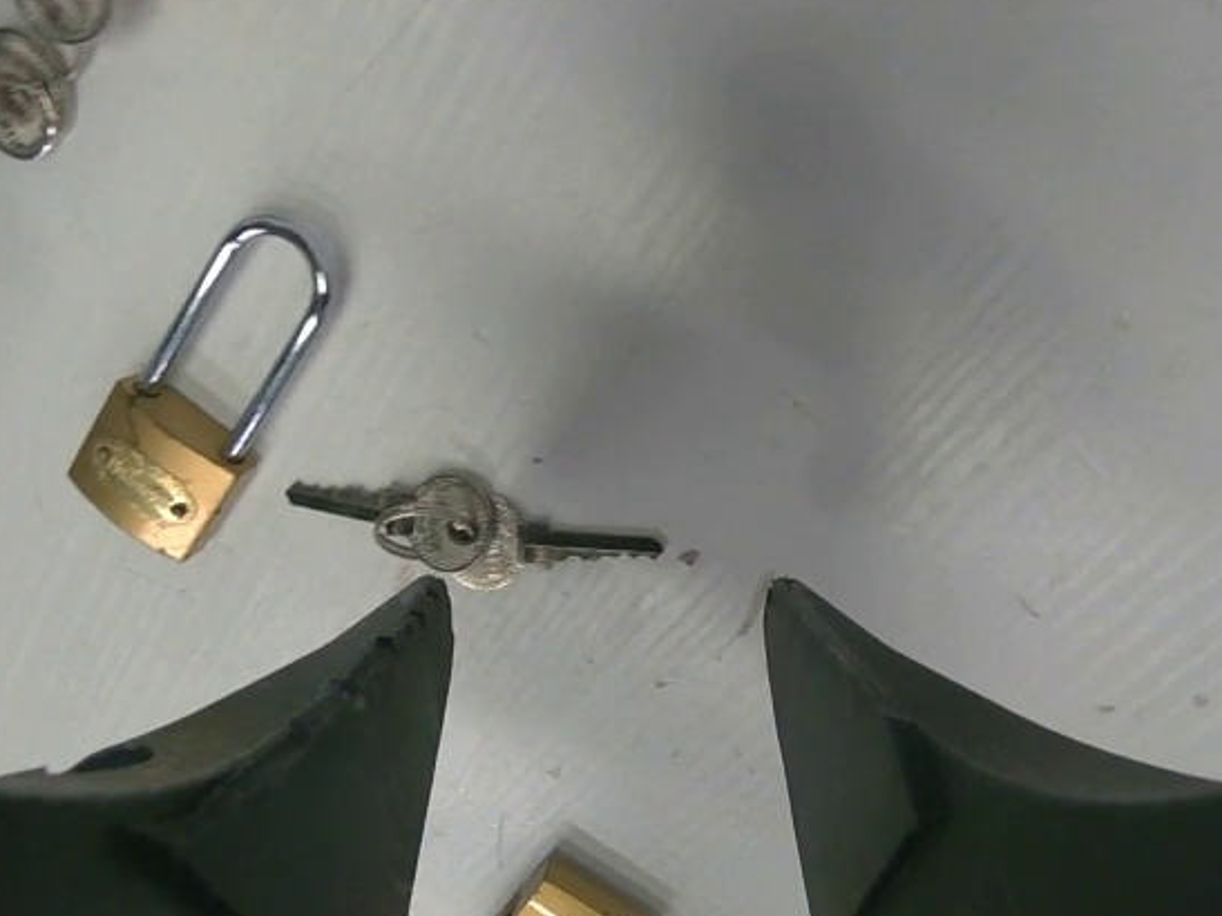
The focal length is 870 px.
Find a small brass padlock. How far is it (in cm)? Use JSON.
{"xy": [159, 463], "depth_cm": 17.0}
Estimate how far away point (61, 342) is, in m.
0.178
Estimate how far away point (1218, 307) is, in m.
0.142
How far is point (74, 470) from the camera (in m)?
0.175
